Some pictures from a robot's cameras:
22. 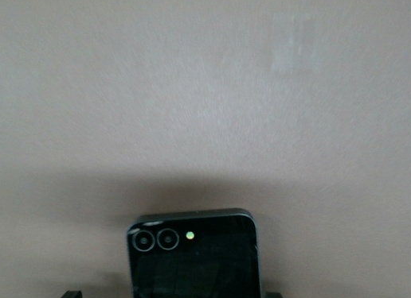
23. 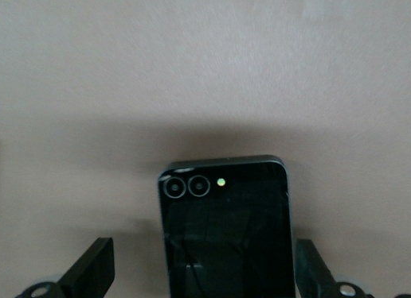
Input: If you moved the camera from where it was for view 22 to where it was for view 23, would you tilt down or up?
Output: down
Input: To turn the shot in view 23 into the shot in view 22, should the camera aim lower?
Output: no
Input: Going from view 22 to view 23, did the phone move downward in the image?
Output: no
